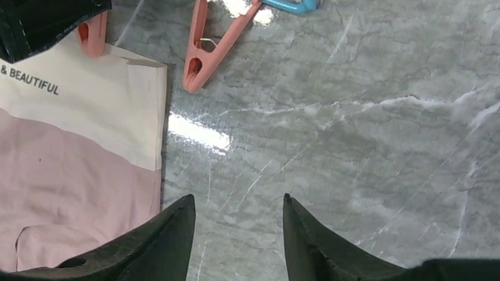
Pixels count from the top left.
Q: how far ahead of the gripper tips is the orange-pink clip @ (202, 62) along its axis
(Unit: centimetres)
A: Still 10.1 centimetres.
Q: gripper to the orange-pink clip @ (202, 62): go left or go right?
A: Pretty sure it's left.
